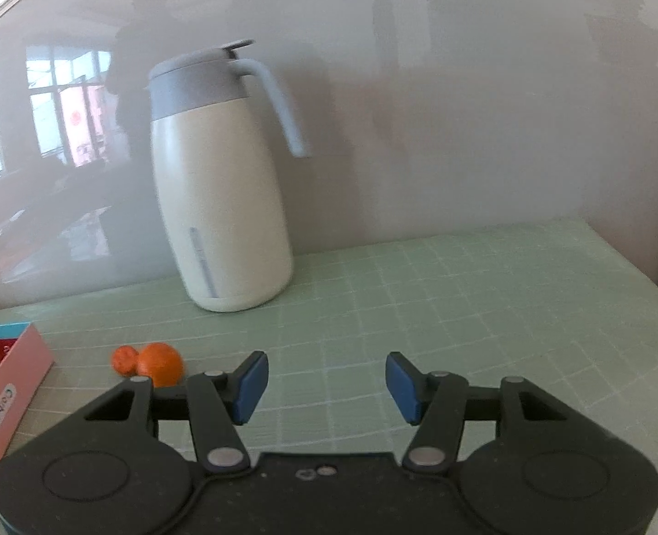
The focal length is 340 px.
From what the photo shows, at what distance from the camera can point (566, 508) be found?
0.035m

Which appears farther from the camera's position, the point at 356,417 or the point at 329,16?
the point at 329,16

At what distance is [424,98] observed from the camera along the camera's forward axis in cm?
38.0

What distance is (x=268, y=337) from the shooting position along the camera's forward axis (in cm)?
30.9

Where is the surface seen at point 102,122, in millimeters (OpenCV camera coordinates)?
(-306, -200, 359)

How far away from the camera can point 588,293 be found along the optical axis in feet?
0.954

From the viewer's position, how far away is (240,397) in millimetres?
91

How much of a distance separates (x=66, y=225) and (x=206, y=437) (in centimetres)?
53.5

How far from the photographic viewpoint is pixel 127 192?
407mm

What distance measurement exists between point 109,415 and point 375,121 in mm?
407

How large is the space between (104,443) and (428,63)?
456 mm

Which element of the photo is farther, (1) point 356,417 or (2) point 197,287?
(2) point 197,287

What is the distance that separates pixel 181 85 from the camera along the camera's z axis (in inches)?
10.06

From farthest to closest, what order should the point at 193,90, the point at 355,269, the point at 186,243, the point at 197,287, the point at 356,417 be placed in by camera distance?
the point at 355,269, the point at 197,287, the point at 186,243, the point at 193,90, the point at 356,417

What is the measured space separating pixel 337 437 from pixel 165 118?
304 millimetres

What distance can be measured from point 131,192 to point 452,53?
0.464m

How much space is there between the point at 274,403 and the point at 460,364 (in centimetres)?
14.8

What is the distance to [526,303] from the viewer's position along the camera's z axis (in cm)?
29.8

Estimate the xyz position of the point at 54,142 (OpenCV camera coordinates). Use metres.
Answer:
(-0.405, -0.190, 0.358)

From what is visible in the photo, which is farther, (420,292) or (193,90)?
(420,292)

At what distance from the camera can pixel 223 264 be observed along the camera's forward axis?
0.320m

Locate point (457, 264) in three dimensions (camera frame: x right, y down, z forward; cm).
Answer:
(14.9, -0.5, 37.8)

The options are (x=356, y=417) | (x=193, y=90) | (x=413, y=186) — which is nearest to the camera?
(x=356, y=417)
